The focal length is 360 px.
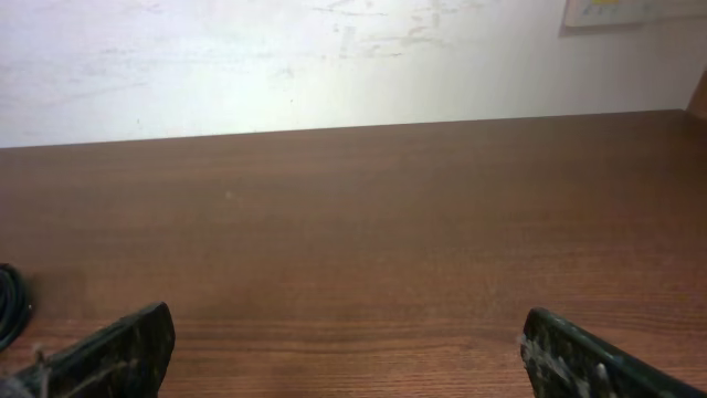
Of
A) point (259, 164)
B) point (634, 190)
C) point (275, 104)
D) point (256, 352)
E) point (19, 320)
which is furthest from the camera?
point (275, 104)

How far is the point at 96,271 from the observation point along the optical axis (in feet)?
1.14

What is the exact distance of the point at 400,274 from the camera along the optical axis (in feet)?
1.06

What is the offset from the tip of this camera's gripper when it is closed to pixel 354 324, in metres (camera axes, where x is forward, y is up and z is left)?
(0.186, -0.065, -0.003)

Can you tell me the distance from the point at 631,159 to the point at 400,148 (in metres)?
0.30

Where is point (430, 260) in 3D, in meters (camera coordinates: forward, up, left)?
(0.336, -0.059, -0.075)

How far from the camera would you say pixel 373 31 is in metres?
0.53

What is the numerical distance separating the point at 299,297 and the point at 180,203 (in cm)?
22.8

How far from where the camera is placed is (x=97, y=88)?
0.57 metres

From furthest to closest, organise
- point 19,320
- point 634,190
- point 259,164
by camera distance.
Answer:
point 259,164, point 634,190, point 19,320

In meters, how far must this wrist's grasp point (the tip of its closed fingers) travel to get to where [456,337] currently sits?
0.20

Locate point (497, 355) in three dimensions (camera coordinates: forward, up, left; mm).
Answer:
(252, -112, -104)

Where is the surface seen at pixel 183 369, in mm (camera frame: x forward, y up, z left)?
(256, -124, 120)

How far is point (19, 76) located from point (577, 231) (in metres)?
0.81

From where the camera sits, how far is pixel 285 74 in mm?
562

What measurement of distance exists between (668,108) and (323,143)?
584mm

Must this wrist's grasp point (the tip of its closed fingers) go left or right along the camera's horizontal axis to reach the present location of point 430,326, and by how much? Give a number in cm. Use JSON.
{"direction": "right", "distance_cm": 6.2}

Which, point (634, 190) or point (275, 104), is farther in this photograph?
point (275, 104)

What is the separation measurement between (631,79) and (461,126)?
0.28 m

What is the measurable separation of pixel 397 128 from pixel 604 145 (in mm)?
303

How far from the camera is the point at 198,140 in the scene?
60.5cm

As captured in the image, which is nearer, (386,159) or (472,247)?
(472,247)

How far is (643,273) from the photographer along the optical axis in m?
0.31

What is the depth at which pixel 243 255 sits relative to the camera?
356mm

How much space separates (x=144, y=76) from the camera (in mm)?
562

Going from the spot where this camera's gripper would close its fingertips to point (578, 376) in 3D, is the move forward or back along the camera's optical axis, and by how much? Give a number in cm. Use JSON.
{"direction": "back", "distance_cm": 2.1}

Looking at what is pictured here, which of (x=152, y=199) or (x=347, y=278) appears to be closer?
(x=347, y=278)
